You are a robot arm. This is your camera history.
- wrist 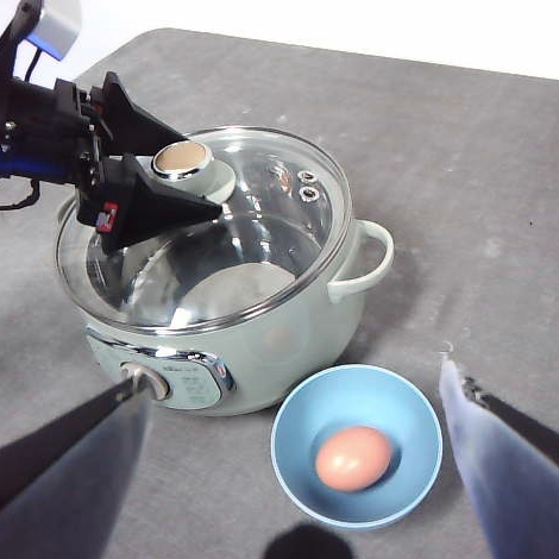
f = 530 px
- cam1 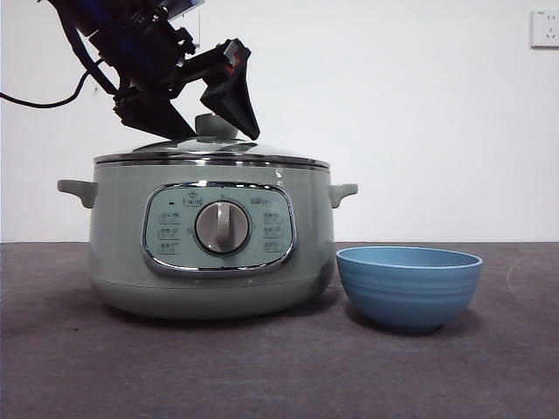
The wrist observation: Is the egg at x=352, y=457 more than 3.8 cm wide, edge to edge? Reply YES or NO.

YES.

